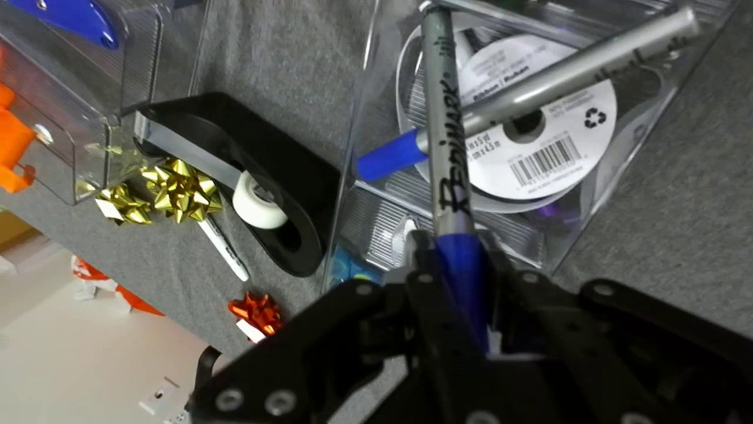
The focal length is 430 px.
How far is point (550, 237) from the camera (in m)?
0.27
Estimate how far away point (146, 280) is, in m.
0.57
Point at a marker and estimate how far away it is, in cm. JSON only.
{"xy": [456, 239], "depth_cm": 15.4}
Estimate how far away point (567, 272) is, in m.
0.28
